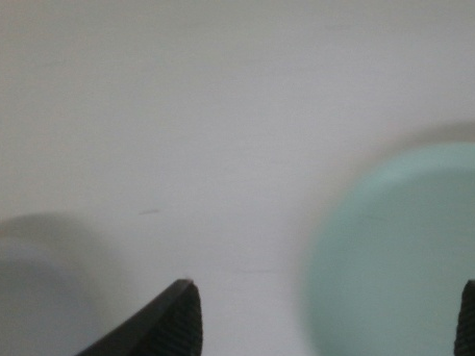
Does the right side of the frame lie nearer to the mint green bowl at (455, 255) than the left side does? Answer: Yes.
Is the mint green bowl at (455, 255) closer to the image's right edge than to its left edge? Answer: Yes.
